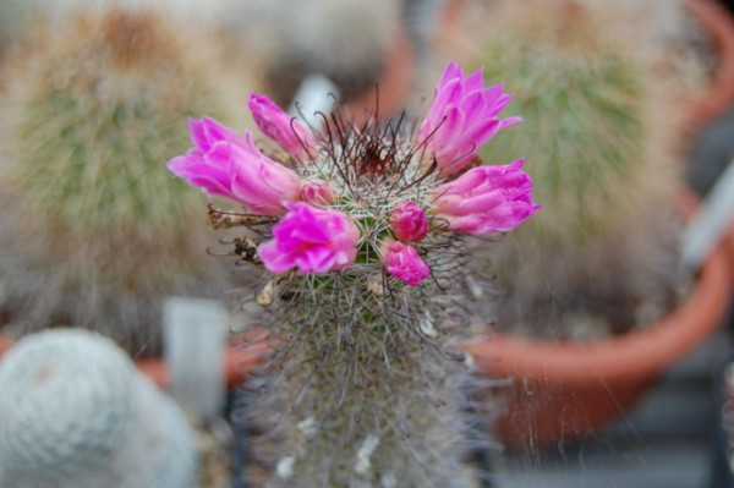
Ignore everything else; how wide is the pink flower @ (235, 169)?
roughly 1.4 centimeters
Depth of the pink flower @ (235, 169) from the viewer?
It's 27.5 centimeters away.
